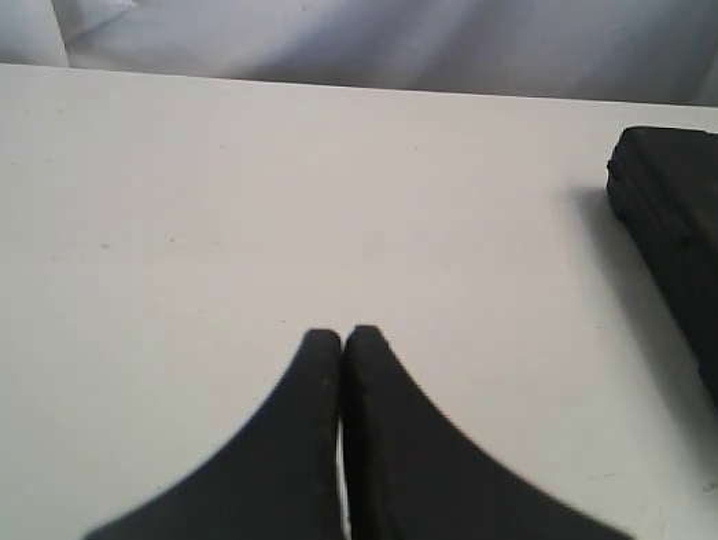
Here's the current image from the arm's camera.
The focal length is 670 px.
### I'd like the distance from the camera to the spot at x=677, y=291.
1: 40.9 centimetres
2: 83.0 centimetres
1

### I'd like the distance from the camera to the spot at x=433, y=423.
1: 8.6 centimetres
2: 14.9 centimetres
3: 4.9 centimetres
1

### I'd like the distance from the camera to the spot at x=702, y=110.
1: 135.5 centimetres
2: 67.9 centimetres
2

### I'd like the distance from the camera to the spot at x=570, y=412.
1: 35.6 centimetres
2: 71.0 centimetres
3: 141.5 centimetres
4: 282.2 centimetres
1

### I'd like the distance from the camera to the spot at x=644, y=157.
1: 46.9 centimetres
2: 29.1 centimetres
1

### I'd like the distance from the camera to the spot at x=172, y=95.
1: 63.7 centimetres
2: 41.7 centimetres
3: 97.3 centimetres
1

